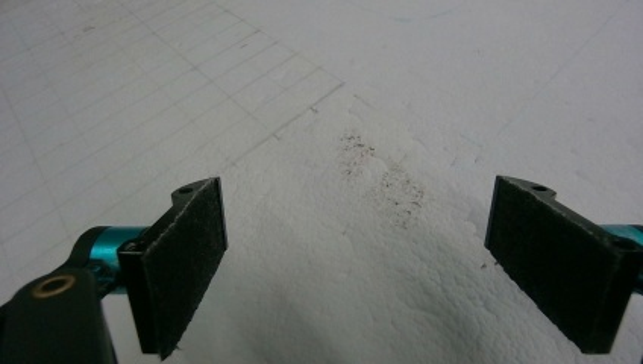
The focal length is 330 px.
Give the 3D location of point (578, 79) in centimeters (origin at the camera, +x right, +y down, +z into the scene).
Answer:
(12.4, -4.9, 15.8)

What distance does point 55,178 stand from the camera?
0.16 metres

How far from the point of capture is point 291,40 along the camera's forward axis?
201 mm

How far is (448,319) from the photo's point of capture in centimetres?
10.6

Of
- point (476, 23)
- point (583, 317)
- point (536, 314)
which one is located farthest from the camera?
point (476, 23)

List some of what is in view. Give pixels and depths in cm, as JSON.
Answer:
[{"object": "mat", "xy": [364, 251], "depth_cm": 12.2}]

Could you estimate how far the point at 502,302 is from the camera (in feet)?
0.35

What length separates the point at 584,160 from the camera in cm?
13.3

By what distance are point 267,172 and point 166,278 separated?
0.280ft

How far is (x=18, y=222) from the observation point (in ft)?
0.48

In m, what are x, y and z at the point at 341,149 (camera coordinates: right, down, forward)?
(0.009, -0.015, 0.149)

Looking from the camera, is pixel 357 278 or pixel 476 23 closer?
pixel 357 278

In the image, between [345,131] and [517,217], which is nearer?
[517,217]

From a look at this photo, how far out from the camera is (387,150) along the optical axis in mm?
146

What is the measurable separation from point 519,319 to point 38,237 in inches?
7.45

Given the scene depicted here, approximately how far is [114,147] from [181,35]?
0.318ft

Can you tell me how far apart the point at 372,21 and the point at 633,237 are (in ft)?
0.58

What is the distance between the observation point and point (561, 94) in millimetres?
153
